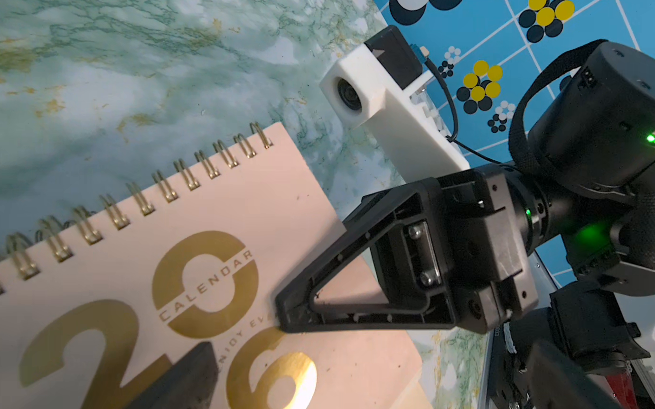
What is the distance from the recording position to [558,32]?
0.491m

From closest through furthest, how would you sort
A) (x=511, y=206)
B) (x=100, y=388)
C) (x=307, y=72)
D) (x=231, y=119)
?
(x=100, y=388) → (x=511, y=206) → (x=231, y=119) → (x=307, y=72)

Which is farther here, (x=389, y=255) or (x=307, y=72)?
(x=307, y=72)

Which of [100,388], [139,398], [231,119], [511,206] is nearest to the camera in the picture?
[139,398]

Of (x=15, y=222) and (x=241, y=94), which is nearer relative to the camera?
(x=15, y=222)

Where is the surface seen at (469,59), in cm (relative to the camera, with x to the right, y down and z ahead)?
(28.2, -27.0, 58.5)

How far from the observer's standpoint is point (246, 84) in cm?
27.3

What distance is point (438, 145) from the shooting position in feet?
0.558

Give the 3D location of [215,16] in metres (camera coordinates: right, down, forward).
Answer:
(-0.094, -0.152, 0.275)

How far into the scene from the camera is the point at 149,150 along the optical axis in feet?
0.666

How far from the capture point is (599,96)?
138 mm

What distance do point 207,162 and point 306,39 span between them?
0.278m

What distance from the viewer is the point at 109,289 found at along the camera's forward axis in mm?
117

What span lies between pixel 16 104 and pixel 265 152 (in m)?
0.124

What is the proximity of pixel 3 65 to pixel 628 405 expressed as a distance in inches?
35.35

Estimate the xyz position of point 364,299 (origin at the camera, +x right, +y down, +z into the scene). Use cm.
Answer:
(1.9, 4.1, 15.1)

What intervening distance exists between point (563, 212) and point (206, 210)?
0.193 metres

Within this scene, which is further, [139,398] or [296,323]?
[296,323]

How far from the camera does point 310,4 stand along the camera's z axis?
0.394m

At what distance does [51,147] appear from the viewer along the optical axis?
172mm

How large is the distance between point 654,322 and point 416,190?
32.8cm

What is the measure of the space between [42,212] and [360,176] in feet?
0.797

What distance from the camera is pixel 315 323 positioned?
5.49 inches
